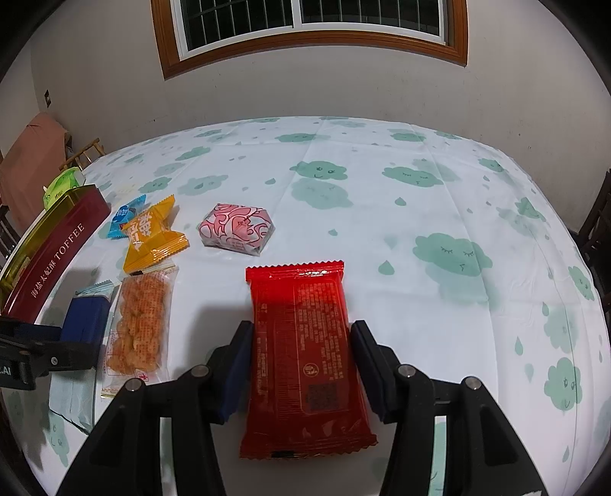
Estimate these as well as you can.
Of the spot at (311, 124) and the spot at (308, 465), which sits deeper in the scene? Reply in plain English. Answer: Checking the spot at (311, 124) against the spot at (308, 465), the farther from the camera turns out to be the spot at (311, 124).
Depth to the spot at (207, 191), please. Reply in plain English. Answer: From where the picture was taken, the spot at (207, 191) is about 243 mm away.
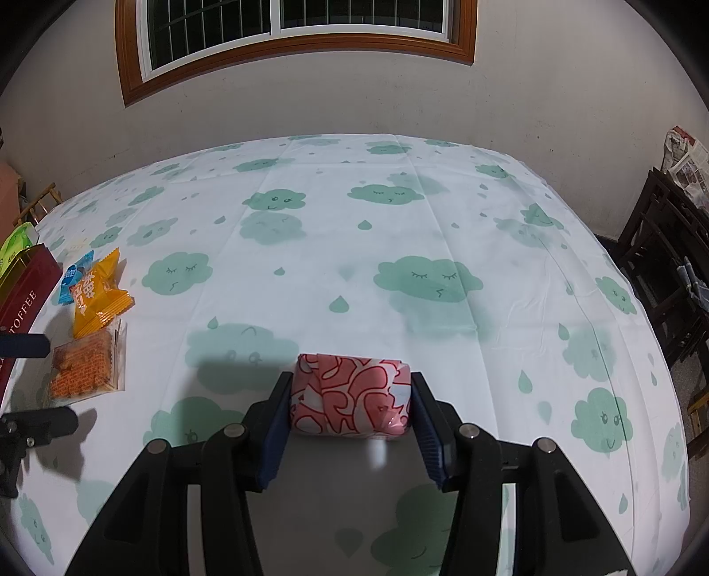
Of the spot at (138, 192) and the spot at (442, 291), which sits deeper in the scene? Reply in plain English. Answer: Checking the spot at (138, 192) against the spot at (442, 291), the farther from the camera turns out to be the spot at (138, 192).
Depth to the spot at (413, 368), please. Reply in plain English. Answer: From where the picture was taken, the spot at (413, 368) is about 133 mm away.
